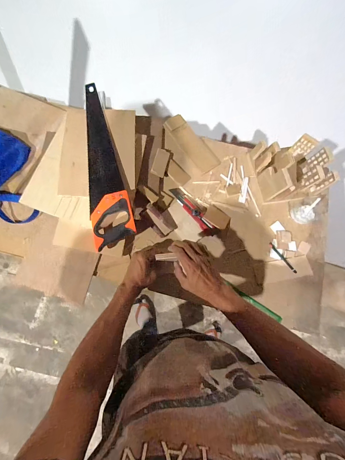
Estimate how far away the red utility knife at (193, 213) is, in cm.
66.2
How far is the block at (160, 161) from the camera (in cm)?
68.9
